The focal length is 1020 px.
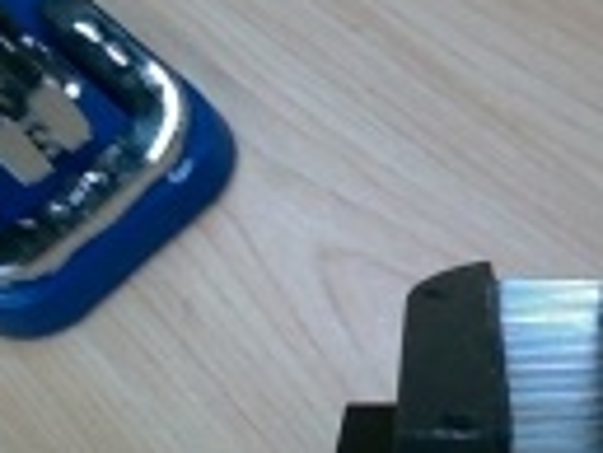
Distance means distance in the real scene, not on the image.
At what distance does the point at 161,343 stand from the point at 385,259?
4.3cm

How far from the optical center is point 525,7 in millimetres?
203

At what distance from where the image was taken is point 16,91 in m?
0.177

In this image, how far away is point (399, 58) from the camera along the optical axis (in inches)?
8.04

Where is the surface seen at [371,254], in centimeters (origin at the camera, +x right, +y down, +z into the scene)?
(1.3, 0.5, 18.5)

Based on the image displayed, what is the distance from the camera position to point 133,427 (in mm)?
180

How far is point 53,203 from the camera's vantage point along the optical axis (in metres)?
0.185

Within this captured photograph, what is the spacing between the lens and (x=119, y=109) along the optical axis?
0.193 m

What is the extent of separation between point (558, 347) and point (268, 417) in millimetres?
87

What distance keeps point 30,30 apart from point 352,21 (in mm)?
62

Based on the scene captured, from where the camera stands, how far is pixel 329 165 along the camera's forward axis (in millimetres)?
196

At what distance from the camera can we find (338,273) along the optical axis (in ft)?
0.605

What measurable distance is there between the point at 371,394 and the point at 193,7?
96 mm

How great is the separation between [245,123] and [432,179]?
40mm

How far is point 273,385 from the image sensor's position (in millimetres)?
177

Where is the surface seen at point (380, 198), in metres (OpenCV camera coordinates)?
(0.015, -0.005, 0.190)

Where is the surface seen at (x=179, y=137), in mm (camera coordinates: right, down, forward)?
(-21, -16, 191)

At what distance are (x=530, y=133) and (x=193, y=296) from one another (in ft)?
0.227
